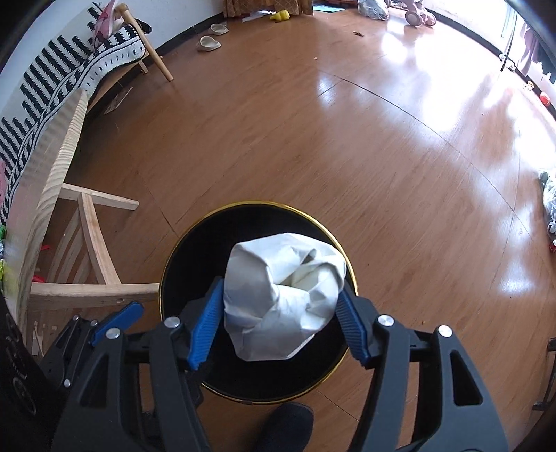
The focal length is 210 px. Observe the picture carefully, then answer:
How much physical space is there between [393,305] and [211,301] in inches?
18.04

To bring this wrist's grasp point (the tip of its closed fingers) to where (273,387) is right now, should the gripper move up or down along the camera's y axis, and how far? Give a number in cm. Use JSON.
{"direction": "down", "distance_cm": 16.7}

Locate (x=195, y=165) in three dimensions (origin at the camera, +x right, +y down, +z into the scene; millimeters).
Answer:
(-269, -200, 628)

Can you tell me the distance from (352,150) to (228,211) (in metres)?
0.437

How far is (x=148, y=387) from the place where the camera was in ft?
1.402

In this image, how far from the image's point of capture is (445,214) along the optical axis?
17.50 inches

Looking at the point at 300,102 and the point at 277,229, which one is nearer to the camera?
the point at 277,229

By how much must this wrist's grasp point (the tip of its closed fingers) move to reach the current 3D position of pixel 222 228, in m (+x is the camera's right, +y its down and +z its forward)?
(-0.081, -0.035, 0.163)

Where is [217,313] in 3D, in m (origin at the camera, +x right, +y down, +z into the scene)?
(-0.028, 0.039, 0.088)

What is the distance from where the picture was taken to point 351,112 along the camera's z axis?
1.938 ft

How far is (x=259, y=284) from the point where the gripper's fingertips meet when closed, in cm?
4.7

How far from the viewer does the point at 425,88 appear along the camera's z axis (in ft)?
1.930

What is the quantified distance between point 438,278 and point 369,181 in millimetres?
308

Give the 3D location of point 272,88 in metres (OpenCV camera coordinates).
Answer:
(-0.024, -0.530, 0.688)

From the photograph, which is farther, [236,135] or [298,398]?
[236,135]

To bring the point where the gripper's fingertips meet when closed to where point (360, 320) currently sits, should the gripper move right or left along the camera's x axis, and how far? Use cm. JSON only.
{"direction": "right", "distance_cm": 3.0}

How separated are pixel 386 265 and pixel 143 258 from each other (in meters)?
0.680

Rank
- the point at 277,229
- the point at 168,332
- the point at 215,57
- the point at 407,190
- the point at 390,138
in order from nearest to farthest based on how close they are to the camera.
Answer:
1. the point at 168,332
2. the point at 277,229
3. the point at 407,190
4. the point at 390,138
5. the point at 215,57

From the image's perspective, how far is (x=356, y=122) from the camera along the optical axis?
1.890ft

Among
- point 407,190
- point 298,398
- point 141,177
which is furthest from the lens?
point 141,177

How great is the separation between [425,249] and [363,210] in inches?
7.52

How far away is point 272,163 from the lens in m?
0.576

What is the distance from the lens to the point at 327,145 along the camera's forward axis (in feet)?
1.851

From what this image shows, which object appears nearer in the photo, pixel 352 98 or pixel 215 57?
pixel 352 98

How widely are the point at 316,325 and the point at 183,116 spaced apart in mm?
918

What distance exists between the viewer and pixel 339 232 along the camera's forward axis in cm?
48.6

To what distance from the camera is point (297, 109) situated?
62.8 centimetres
